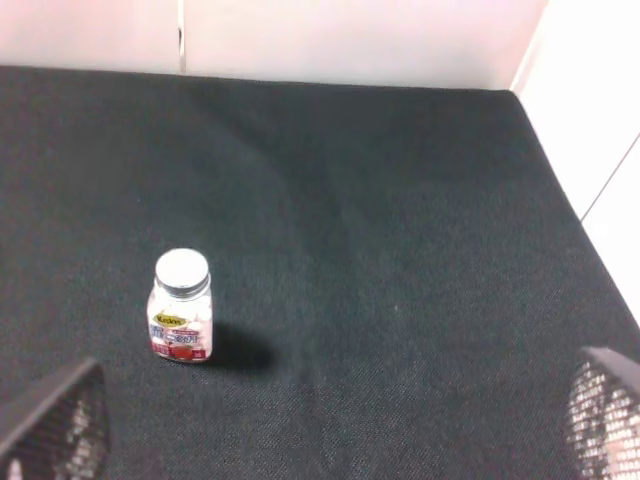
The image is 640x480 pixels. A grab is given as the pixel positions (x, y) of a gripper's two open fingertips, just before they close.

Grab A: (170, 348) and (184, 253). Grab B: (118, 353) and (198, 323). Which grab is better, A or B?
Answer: A

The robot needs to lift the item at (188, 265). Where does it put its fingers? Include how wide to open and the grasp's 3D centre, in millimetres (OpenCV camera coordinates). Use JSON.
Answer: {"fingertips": [[130, 291], [230, 308]], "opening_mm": 64, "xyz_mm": [-86, 35, 382]}

